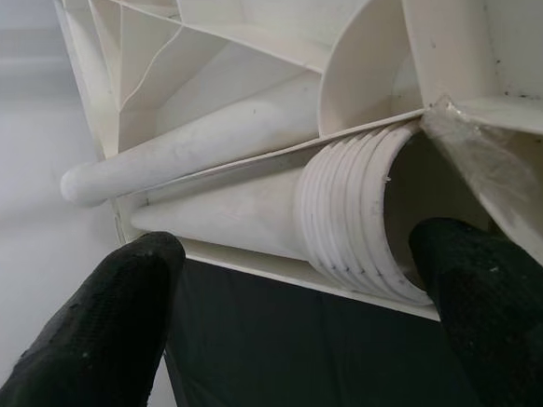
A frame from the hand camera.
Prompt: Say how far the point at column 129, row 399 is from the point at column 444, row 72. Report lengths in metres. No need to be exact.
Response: approximately 0.09 m

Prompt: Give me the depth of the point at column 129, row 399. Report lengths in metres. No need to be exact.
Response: approximately 0.07 m

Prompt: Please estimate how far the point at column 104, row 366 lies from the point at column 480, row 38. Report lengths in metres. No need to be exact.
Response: approximately 0.10 m

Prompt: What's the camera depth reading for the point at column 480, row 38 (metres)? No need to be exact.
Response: approximately 0.09 m

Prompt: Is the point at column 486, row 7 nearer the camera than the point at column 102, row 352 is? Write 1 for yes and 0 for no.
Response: 0

